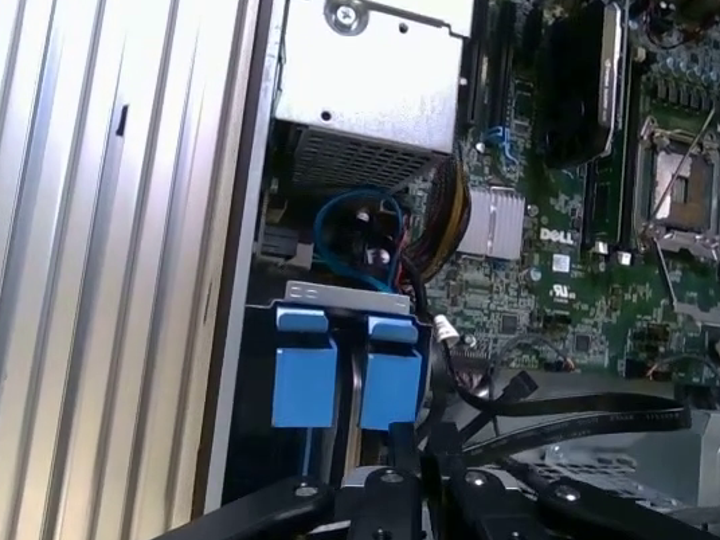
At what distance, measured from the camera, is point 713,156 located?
0.392 metres

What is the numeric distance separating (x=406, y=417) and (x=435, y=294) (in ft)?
0.513

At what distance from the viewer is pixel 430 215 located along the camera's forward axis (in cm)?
26.6

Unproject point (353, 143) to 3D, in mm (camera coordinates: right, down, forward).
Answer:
(-2, -44, 185)

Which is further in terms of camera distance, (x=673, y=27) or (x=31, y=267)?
(x=673, y=27)

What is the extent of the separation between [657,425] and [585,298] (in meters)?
0.184

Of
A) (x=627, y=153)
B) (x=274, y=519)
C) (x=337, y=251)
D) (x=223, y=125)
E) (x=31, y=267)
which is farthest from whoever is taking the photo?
(x=627, y=153)

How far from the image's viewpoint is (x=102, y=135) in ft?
1.029

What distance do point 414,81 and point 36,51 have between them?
24.5 cm

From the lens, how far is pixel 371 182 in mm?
231

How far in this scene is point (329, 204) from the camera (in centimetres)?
24.3

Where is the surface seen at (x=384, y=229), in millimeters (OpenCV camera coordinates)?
(12, -19, 249)

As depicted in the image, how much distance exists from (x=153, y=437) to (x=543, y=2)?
37.8 cm

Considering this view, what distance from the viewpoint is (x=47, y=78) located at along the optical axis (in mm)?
308

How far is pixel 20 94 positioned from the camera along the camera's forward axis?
30.4 centimetres

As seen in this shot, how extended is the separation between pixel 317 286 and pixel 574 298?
24.1cm

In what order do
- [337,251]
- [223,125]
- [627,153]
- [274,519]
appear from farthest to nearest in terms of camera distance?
[627,153]
[223,125]
[337,251]
[274,519]

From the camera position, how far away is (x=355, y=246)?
25.6 cm

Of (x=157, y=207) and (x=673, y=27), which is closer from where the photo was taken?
(x=157, y=207)

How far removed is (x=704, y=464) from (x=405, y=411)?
208 mm

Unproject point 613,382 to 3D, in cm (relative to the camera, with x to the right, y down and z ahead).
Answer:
(18.2, 8.0, 37.2)

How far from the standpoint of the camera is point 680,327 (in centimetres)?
38.0

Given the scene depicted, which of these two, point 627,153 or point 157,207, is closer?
point 157,207
